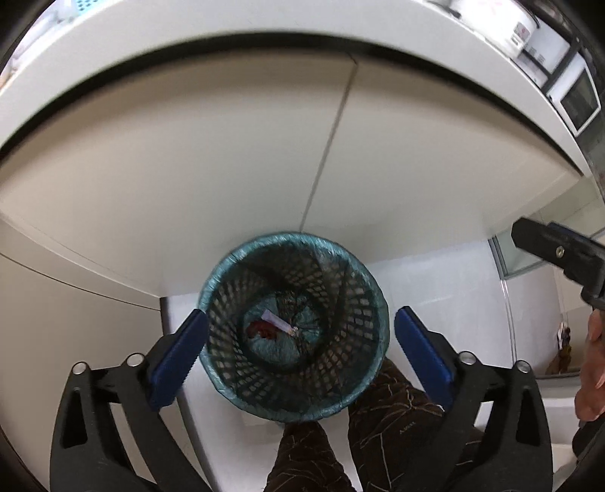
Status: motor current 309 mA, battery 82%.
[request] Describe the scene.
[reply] A wide-angle view looks down at a lined mesh bin on a pale floor, with a little rubbish inside. Pale cabinet doors and a countertop curve across the top, and someone in dark patterned trousers stands at the bottom. Black gripper fingers with blue pads reach in from either side.
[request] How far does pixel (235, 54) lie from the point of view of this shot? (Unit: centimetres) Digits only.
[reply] 9.8
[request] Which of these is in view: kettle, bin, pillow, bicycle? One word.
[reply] Bin
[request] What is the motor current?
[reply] 309 mA
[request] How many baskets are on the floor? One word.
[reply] One
